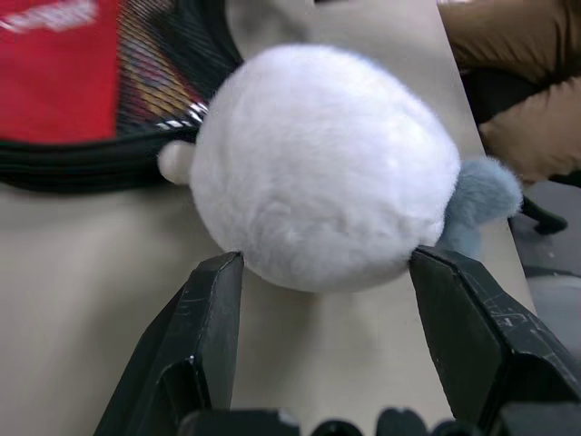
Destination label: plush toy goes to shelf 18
Is it more than 9.3 cm from the camera to pixel (x=114, y=34)? (Y/N) -> Y
I'd like the distance from the camera to pixel (x=164, y=133). In cm, please. -> 13.8
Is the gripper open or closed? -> Open
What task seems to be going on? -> Picking up a plush toy
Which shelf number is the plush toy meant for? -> Shelf 18
how far away is the small bluish tuft at pixel (x=481, y=195) from the camera in this shot
In cm, please. -> 11.1
Which of the fluffy white ball at pixel (x=322, y=173) and pixel (x=290, y=377) is at the front, depth-wise? -> fluffy white ball at pixel (x=322, y=173)
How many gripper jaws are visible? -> There are two gripper jaws visible.
